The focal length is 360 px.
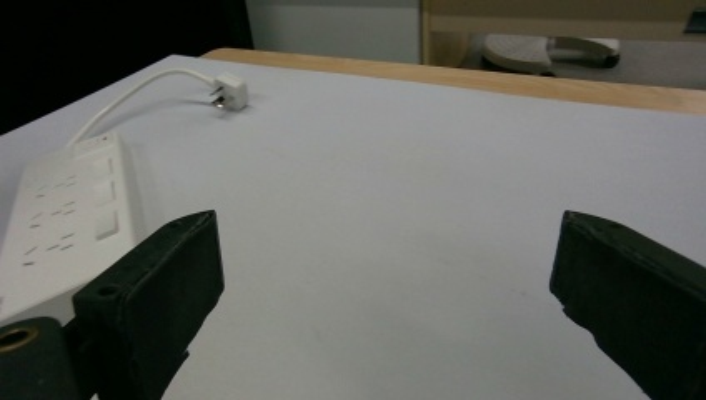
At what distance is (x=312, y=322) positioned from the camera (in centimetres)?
20.7

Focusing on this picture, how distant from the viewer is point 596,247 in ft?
0.25

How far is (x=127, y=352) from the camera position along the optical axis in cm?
6.0

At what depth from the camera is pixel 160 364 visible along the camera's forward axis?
6.8 cm

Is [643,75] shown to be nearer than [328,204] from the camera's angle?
No

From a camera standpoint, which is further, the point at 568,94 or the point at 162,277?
the point at 568,94

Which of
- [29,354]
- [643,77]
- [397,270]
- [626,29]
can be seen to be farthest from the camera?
[643,77]

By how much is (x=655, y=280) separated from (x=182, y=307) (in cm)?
9.1

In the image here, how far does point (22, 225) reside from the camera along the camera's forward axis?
10.69 inches

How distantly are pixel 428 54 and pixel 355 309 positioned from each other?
144.4cm

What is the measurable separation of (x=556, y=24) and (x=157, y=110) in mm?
1268

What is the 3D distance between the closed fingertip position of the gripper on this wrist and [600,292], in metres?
0.06

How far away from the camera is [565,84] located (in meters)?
0.41

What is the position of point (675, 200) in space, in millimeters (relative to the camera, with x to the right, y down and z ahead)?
(216, 0, 240)

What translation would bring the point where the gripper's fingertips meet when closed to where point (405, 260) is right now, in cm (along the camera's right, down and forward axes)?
(2.5, 3.0, 11.8)

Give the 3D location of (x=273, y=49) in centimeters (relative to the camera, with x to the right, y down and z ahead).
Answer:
(-38.4, -75.2, 178.3)

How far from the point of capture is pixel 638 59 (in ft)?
5.44

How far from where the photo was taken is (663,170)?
261 millimetres

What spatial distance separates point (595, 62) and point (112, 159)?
201.5cm

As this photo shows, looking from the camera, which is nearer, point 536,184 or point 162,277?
point 162,277

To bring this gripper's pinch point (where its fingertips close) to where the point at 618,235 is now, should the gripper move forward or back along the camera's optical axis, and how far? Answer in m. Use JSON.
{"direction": "back", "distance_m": 0.037}

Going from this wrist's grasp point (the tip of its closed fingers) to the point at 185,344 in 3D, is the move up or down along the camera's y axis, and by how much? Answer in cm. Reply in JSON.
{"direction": "down", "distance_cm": 2.2}

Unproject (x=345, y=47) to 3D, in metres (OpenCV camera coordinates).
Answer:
(-0.026, -0.677, 1.590)

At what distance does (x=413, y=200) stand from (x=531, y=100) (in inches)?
7.41

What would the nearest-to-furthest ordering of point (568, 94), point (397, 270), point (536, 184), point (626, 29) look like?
point (397, 270) < point (536, 184) < point (568, 94) < point (626, 29)

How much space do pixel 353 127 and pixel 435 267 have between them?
18.6 cm

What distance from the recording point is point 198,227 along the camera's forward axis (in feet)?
0.27
